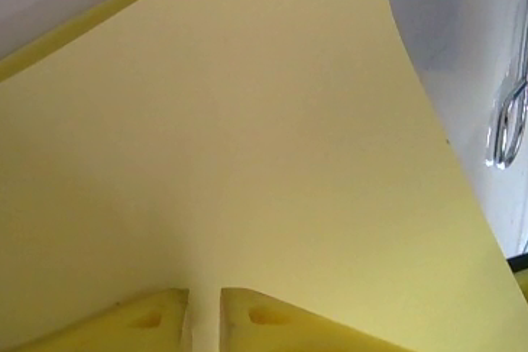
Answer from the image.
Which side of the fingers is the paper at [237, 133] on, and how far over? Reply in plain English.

From here, 6 millimeters to the right.

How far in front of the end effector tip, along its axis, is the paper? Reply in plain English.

Estimated 19 millimeters.

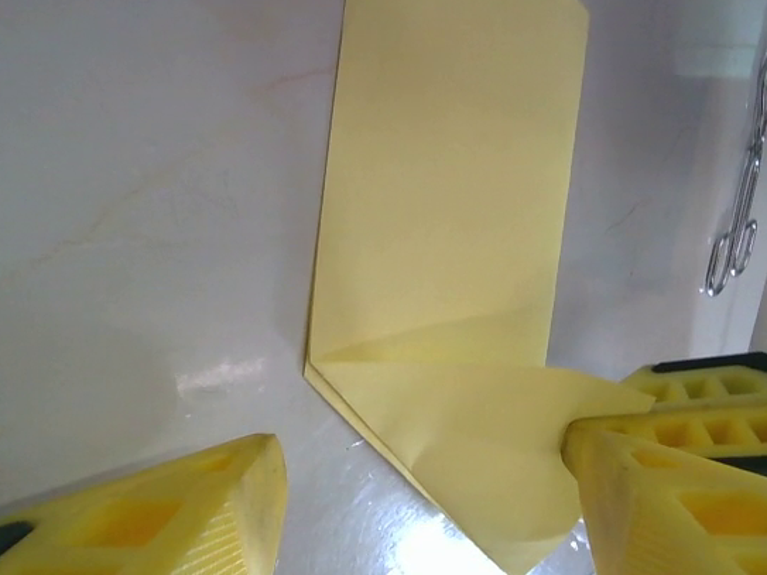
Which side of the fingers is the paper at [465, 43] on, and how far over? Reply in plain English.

From here, 8 millimeters to the right.

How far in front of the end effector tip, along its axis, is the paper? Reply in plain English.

Estimated 74 millimeters.

